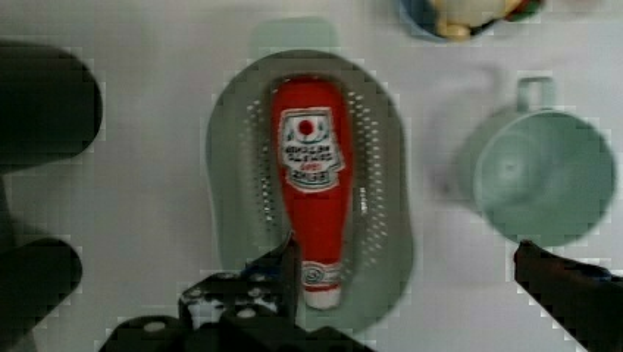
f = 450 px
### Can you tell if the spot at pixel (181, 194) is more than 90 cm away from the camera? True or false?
false

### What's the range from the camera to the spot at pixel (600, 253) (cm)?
40.8 cm, roughly.

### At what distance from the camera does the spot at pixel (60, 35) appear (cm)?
About 40.2 cm.

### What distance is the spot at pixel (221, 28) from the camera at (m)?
About 0.405 m from the camera.

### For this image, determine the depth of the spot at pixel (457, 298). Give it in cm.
It's about 41.1 cm away.

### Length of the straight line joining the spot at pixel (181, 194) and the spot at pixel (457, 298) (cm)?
26.6 cm or so.

